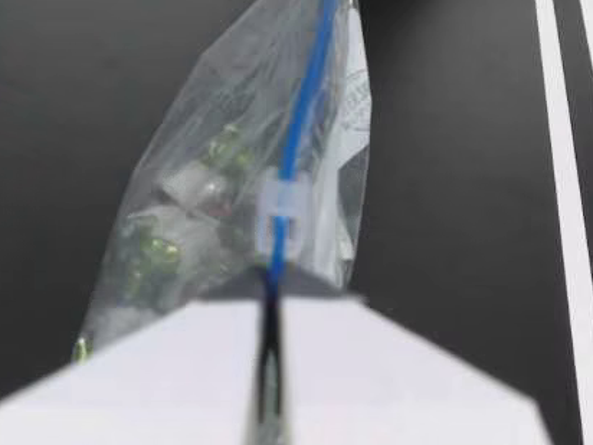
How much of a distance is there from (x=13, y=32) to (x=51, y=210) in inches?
4.36

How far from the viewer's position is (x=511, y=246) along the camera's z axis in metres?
0.37

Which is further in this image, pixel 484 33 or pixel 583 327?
pixel 484 33

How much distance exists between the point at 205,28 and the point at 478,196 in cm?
15.0

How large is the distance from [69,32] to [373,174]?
0.493ft

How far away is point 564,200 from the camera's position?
1.308 ft

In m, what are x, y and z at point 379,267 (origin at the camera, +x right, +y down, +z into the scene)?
(0.031, 0.017, 0.347)

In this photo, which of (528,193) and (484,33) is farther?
(484,33)

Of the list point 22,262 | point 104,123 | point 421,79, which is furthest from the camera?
point 421,79

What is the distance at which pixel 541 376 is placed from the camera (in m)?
0.33

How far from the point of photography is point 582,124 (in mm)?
442

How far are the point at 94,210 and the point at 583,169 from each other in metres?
0.22

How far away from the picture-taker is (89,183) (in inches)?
13.55

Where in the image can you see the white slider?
[284, 212]

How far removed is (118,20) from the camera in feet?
1.39

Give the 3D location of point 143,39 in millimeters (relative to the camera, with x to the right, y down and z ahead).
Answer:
(-70, -83, 416)

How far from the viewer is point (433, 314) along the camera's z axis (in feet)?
1.10

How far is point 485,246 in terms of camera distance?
1.204ft
